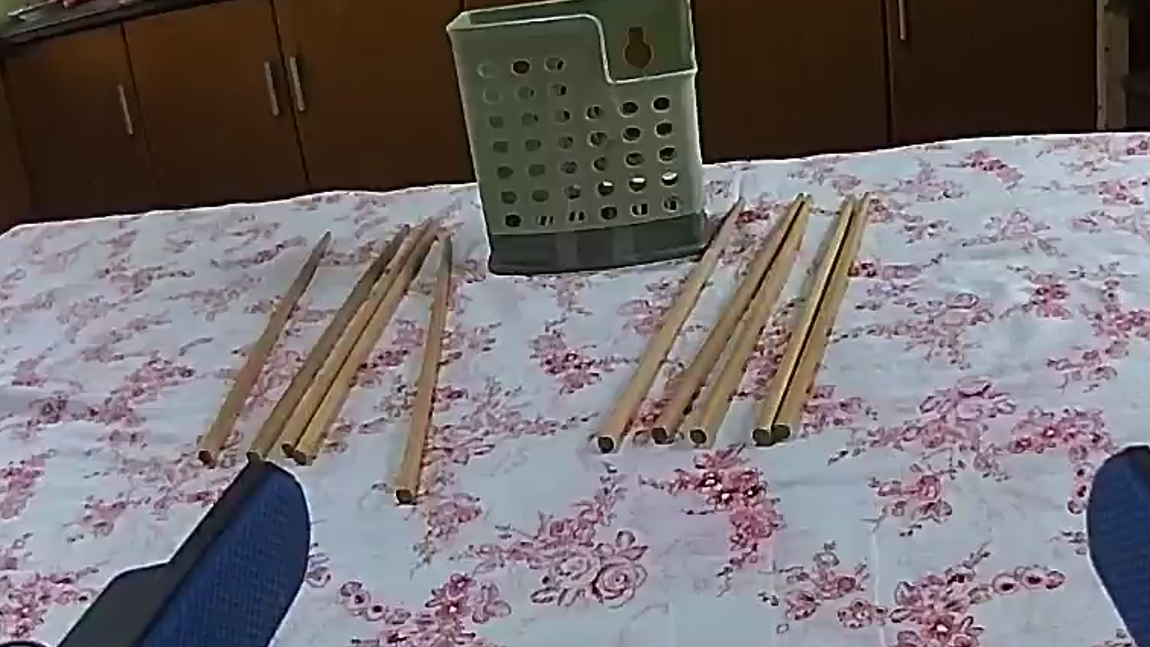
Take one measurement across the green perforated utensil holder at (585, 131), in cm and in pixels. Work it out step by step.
Actual span ≈ 12.6 cm
Edge pixels: (471, 147), (698, 121)
Span in the image = √((698 − 471)² + (147 − 121)²) = 228 px
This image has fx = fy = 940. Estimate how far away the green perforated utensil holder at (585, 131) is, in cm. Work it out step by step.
Depth = focal length × actual span / span in the image = 940 × 12.6 / 228 = 51.9 cm
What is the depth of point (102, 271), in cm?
58.3
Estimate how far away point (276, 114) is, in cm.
172.2
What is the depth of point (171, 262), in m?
0.590
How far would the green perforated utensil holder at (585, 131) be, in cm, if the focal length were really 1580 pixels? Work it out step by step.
Depth = focal length × actual span / span in the image = 1580 × 12.6 / 228 = 87.3 cm
